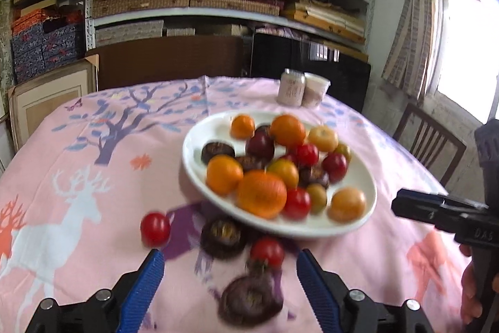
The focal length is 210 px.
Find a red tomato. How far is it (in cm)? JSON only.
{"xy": [154, 229], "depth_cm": 17.5}
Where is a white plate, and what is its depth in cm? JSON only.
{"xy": [368, 208], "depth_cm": 20.5}
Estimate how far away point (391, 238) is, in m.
0.210
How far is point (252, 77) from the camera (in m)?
1.083
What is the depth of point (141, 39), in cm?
84.5
